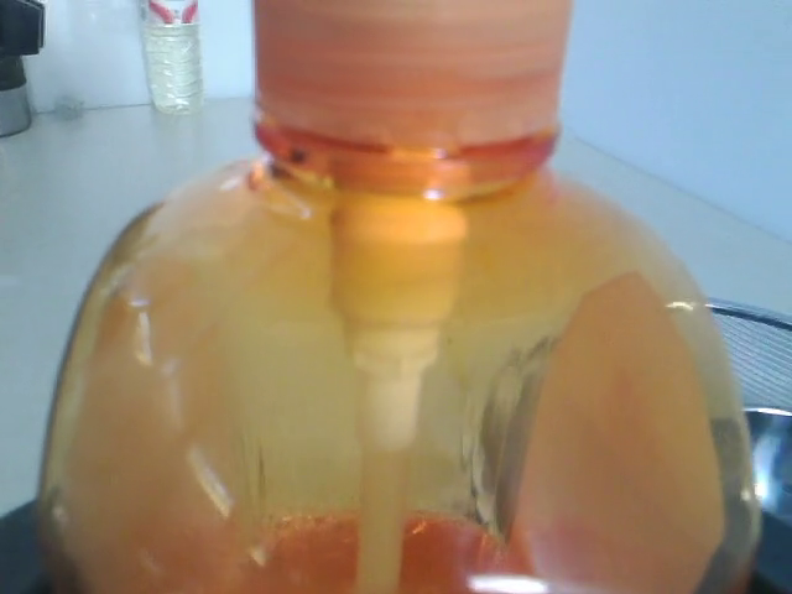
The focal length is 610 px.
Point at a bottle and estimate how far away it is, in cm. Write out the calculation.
Position in the image: (171, 36)
Edge pixels: (146, 58), (199, 54)
Size in pixels = sqrt((199 - 146)**2 + (58 - 54)**2) = 53 px
Physical size ~ 5.9 cm
Depth = focal length * physical size / size in pixels = 610 * 5.9 / 53 = 67.9 cm
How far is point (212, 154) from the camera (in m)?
0.646
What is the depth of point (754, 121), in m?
0.543
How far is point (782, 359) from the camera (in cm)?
30.3
